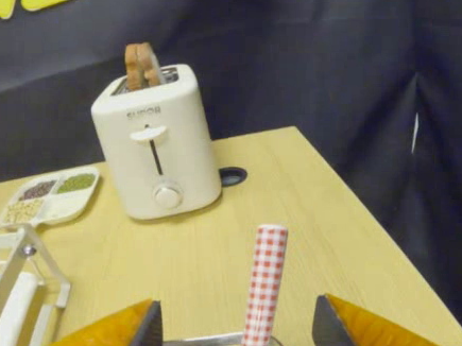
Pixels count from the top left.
Q1. Does the white toaster come in narrower than 17 cm?
(1) No (2) Yes
A1. 2

Q2. In which horizontal direction must the white toaster be translated to be centred in the frame?
(1) left (2) right
A2. 2

